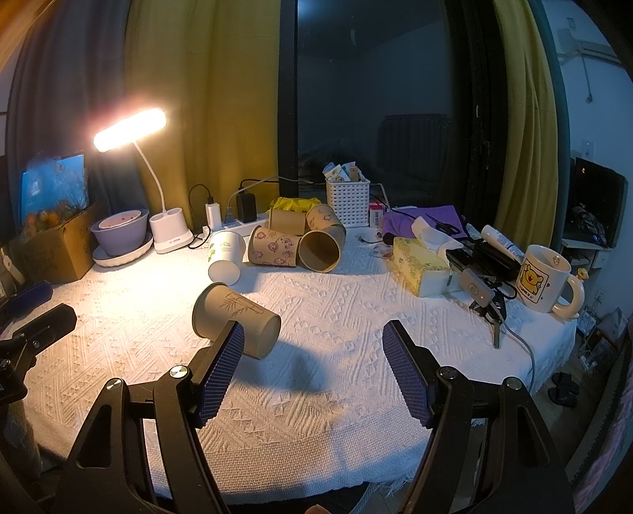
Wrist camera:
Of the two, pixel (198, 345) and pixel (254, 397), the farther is pixel (198, 345).
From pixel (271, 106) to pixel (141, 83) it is 32.6 cm.
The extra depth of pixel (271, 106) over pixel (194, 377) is 41.2 cm.
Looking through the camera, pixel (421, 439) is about 15.4 cm away.
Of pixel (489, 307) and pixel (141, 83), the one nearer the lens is pixel (489, 307).
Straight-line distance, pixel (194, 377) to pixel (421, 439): 19.6 cm.
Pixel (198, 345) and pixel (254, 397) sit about 10.6 cm from each other.
